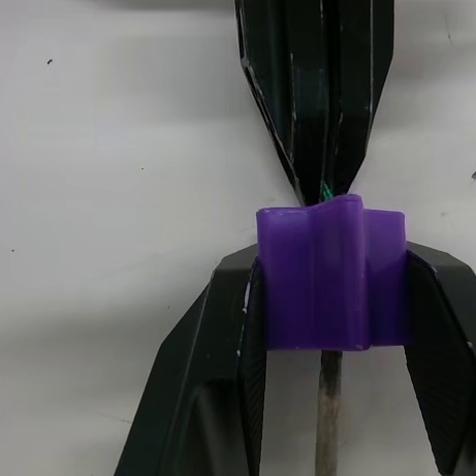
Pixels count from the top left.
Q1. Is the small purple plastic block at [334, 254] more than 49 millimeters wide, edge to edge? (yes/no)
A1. No.

